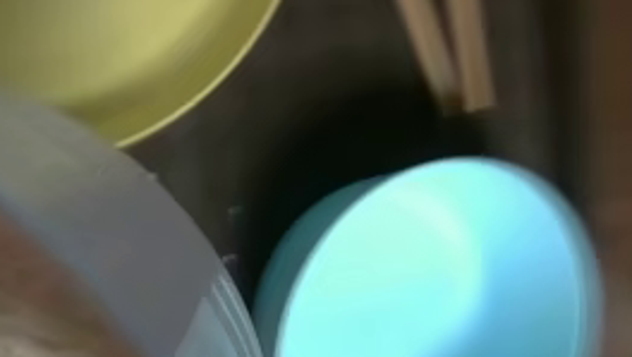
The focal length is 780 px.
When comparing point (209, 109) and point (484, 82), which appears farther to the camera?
point (484, 82)

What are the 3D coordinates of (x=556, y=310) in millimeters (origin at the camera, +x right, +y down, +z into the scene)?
(85, 47, 280)

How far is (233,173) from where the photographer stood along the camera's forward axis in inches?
10.07

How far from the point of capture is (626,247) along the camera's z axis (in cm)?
34.5

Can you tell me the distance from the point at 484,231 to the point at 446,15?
7.9 cm

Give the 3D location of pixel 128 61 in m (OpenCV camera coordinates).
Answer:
(-0.057, -0.035, 0.233)

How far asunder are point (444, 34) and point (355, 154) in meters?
0.054

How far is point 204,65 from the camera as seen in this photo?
0.239m

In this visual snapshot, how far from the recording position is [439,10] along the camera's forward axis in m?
0.284

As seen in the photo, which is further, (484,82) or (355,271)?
(484,82)

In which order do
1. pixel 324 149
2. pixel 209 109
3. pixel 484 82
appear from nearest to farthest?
pixel 209 109 → pixel 324 149 → pixel 484 82

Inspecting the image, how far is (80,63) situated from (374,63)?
0.102 metres

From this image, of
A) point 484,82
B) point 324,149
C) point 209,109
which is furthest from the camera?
point 484,82

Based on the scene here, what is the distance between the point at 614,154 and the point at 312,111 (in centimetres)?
14.3

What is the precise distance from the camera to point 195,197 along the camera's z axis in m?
0.250

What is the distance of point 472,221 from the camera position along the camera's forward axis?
0.943 ft

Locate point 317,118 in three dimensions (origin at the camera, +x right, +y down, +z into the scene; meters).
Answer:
(0.000, -0.020, 0.268)

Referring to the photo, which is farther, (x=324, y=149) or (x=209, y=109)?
(x=324, y=149)

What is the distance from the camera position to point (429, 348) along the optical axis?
11.69 inches

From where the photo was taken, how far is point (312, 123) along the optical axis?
26.7 centimetres

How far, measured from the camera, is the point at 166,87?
0.236m

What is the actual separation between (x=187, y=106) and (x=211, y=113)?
19 millimetres

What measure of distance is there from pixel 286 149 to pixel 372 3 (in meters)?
0.058
